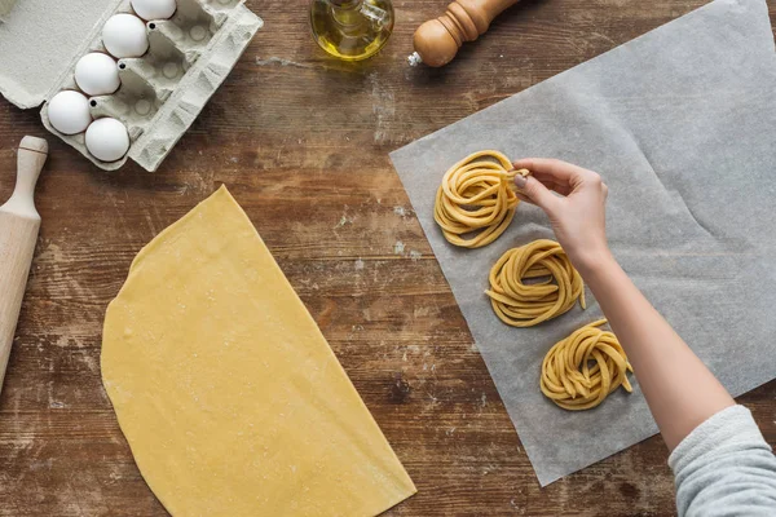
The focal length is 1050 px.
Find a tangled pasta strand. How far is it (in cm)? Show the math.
Location: (476, 199)
Edges: (454, 243), (501, 153)
Apparent size = sqrt((501 - 454)^2 + (243 - 153)^2) = 102 px
Physical size: about 10.5 cm
Distance = focal length * physical size / apparent size = 1050 * 10.5 / 102 = 108.1 cm
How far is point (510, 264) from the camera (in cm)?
106.7
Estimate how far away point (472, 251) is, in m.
1.087
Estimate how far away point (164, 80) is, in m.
1.092
